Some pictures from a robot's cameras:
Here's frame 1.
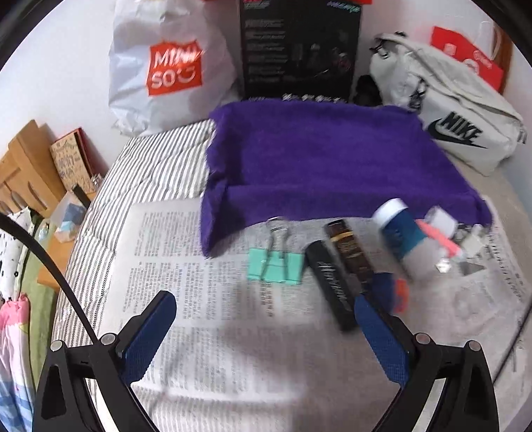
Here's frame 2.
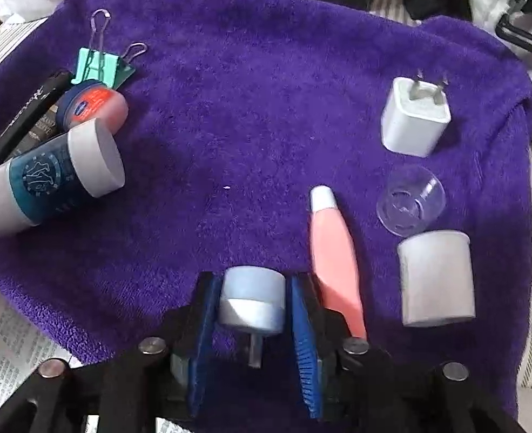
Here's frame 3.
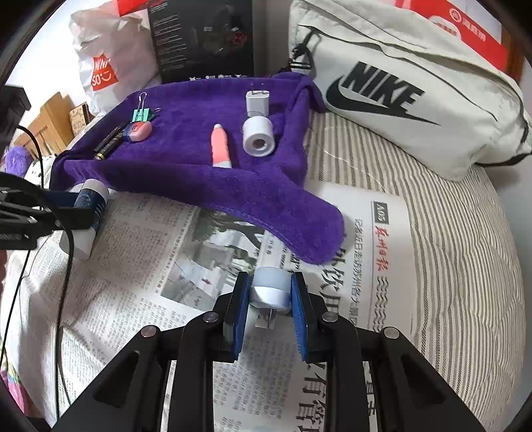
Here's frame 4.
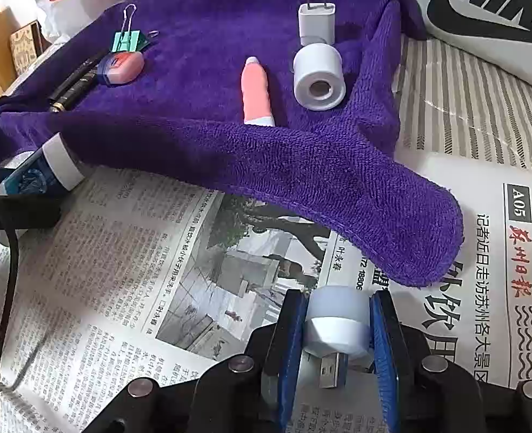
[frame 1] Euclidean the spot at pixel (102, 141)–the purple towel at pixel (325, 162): 62.0 cm
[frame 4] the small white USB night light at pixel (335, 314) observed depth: 10.3 cm
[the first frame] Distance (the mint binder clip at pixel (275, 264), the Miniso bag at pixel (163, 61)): 31.4 cm
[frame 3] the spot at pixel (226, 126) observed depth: 21.9 cm
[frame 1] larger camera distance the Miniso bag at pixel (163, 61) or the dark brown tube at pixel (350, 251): The Miniso bag
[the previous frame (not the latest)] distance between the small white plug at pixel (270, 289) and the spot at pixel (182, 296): 6.4 cm
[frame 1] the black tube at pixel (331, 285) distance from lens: 15.4 cm
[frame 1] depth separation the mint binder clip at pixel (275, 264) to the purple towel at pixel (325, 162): 9.0 cm
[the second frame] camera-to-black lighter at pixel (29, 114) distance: 16.7 cm
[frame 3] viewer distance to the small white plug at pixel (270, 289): 10.4 cm
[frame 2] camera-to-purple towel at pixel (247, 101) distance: 17.3 cm
